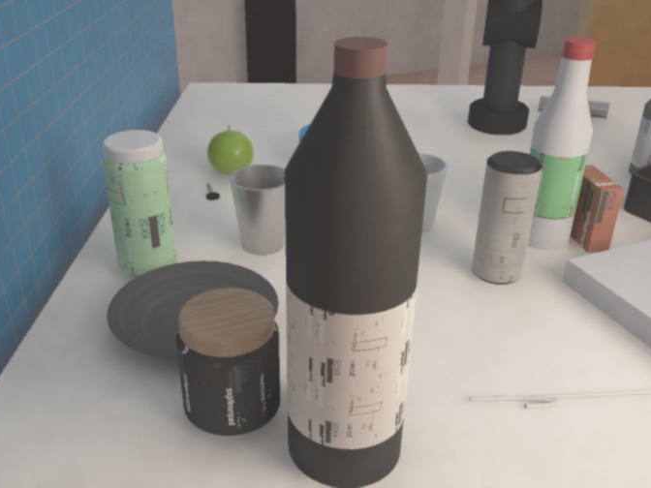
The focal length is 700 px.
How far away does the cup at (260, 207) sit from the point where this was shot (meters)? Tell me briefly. 0.758m or so.
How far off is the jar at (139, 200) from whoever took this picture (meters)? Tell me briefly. 0.701m or so.
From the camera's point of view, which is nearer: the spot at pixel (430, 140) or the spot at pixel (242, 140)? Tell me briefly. Looks like the spot at pixel (242, 140).
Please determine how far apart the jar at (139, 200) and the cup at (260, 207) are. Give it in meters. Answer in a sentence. I get 0.131m.
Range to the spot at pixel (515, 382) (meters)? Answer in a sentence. It's roughly 0.618m from the lens.
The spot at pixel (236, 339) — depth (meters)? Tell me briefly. Looks like 0.508m.
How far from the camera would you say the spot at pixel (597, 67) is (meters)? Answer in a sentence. It's 2.570m away.
